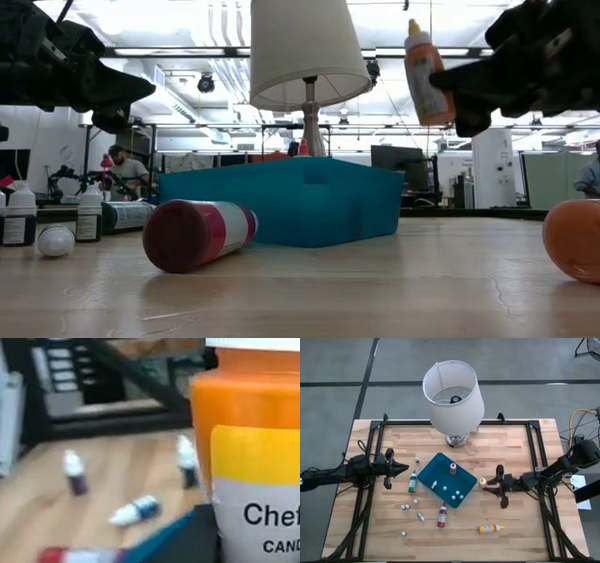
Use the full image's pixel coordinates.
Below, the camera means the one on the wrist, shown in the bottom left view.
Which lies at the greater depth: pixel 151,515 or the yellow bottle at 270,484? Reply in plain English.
Between pixel 151,515 and the yellow bottle at 270,484, the object deeper in the scene is pixel 151,515.
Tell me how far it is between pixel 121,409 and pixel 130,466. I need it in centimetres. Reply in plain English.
Taking depth into account, pixel 121,409 and pixel 130,466 are 19.5 cm apart.
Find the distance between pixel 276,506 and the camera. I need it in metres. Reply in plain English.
Along the camera's viewing axis, pixel 276,506 is 0.085 m out.
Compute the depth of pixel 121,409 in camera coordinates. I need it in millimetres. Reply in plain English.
From the lens, pixel 121,409 is about 745 mm away.
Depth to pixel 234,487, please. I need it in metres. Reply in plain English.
The camera sees pixel 234,487 at a depth of 0.087 m.
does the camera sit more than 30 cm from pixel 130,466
Yes
